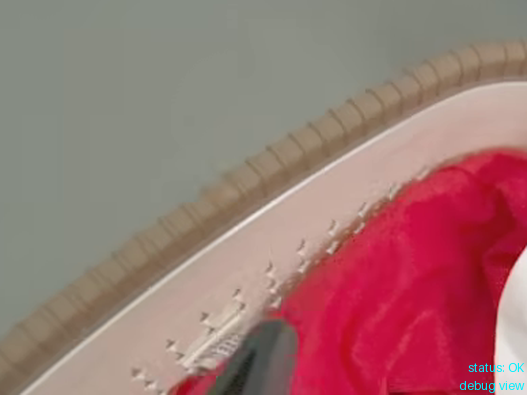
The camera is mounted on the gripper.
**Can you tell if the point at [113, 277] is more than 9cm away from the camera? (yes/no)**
Yes

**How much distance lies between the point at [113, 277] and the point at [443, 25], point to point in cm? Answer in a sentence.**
The point at [443, 25] lies at a distance from the point at [113, 277] of about 28.1cm.

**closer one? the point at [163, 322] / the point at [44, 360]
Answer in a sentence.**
Depth-wise, of the point at [163, 322] and the point at [44, 360], the nearer is the point at [44, 360].

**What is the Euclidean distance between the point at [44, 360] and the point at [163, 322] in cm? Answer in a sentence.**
The distance from the point at [44, 360] to the point at [163, 322] is 3.7cm.

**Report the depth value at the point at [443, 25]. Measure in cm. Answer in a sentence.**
From where the picture was taken, the point at [443, 25] is about 38.6cm away.

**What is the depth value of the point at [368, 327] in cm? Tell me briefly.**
From the lens, the point at [368, 327] is about 21.1cm away.

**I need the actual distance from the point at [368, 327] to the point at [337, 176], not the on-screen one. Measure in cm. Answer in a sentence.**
The point at [368, 327] and the point at [337, 176] sit about 5.0cm from each other.

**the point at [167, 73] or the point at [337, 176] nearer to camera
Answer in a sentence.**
From the camera's viewpoint, the closer of the point at [167, 73] and the point at [337, 176] is the point at [337, 176].

